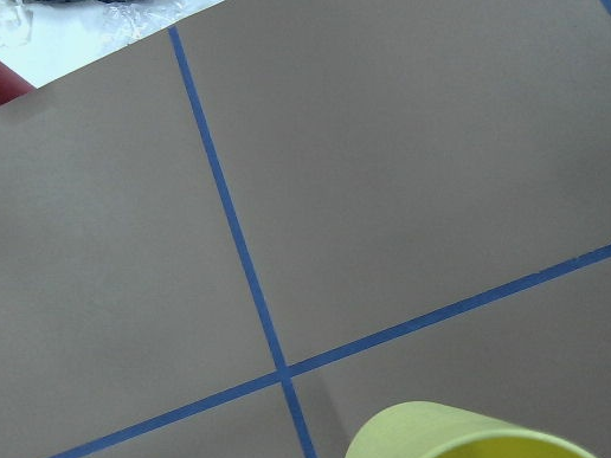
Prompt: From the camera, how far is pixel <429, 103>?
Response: 52.0 cm.

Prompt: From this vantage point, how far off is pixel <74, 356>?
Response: Maybe 53.2 cm.

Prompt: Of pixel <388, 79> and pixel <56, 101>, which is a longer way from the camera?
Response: Pixel <56, 101>.

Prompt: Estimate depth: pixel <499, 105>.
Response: Approximately 50.3 cm.

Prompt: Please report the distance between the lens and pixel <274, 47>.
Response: Pixel <274, 47> sits about 57.7 cm away.

